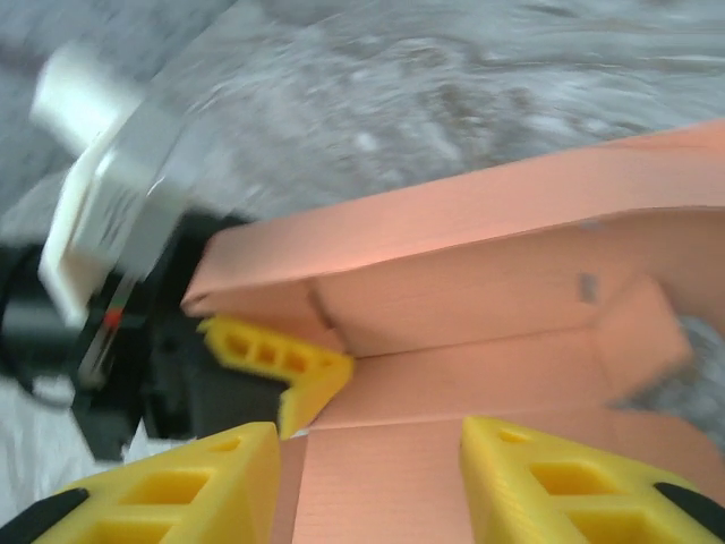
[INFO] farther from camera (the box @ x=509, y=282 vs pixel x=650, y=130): pixel x=650, y=130
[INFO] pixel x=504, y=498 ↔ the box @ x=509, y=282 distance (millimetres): 132
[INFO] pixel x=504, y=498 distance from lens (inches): 3
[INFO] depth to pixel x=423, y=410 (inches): 8
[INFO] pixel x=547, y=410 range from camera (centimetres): 19
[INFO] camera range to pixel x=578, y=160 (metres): 0.14
